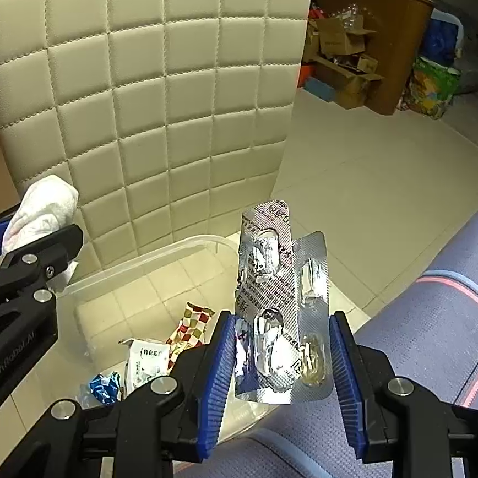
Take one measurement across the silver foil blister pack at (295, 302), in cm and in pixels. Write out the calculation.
Physical size ≈ 3.1 cm
Edge pixels: (235, 302), (328, 302)
Size in pixels = 328 - 235 = 93 px
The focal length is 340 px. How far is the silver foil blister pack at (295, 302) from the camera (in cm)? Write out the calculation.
Distance = focal length * physical size / size in pixels = 340 * 3.1 / 93 = 11.3 cm
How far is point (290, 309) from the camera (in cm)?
10.7
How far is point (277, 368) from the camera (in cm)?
9.7
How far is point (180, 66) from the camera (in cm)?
33.3
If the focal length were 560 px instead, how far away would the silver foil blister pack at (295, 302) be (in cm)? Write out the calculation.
Distance = focal length * physical size / size in pixels = 560 * 3.1 / 93 = 18.7 cm
